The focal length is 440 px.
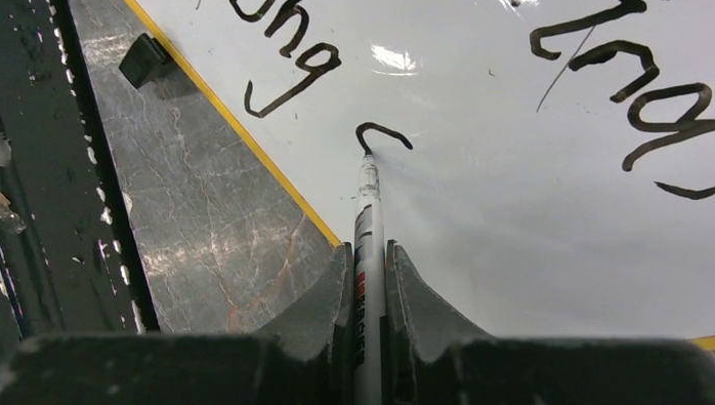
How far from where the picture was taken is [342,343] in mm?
86

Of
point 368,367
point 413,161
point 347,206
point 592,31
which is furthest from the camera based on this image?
point 347,206

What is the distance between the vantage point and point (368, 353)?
0.331 feet

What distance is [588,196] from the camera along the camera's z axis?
148 millimetres

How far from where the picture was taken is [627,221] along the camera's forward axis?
0.479 ft

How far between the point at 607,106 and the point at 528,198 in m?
0.043

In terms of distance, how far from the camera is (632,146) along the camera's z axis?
0.133 m

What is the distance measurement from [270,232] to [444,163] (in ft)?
0.391

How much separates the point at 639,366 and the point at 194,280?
250mm

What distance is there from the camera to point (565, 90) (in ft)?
0.442

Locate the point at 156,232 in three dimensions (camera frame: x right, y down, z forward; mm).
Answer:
(-110, 16, 248)

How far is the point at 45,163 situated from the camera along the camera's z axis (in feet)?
0.787

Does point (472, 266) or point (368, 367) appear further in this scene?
point (472, 266)

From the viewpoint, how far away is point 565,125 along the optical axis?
14.0 centimetres

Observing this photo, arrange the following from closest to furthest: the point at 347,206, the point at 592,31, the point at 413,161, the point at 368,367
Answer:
the point at 368,367 < the point at 592,31 < the point at 413,161 < the point at 347,206

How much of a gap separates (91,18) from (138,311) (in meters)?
0.157

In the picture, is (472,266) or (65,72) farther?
(65,72)

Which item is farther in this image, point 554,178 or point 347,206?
point 347,206

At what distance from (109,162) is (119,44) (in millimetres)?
62

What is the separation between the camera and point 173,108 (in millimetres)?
239

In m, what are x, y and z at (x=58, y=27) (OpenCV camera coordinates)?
(-0.152, -0.089, 0.232)

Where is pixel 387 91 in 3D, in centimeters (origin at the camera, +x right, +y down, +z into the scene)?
(1.2, -4.2, 16.7)

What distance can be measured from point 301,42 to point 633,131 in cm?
12.2
